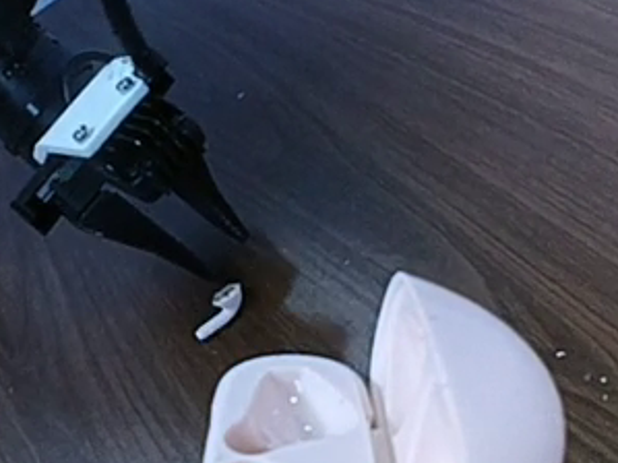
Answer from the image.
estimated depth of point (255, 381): 0.093 meters
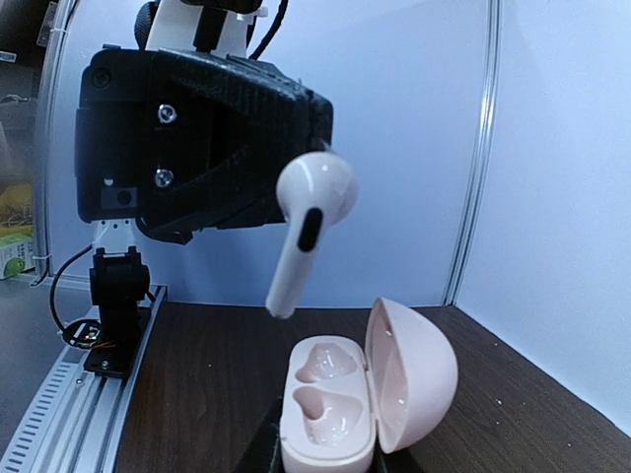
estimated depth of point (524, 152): 0.663 meters
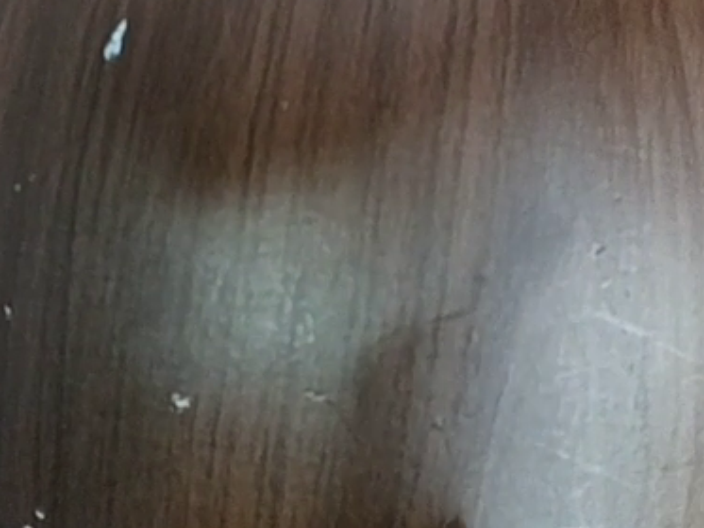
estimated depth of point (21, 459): 0.111 meters
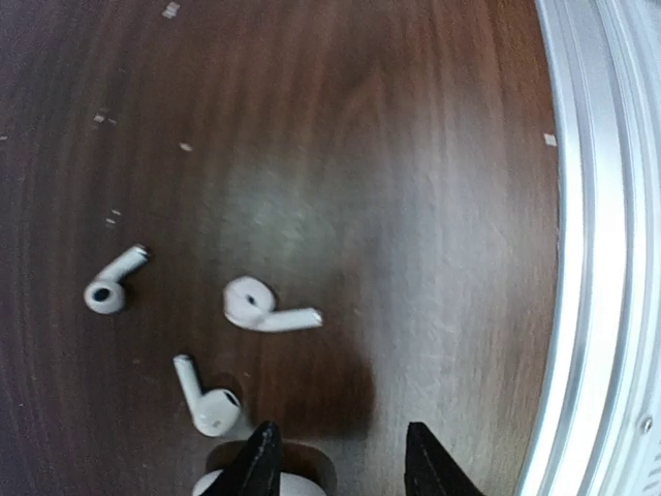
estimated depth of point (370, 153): 0.124 meters
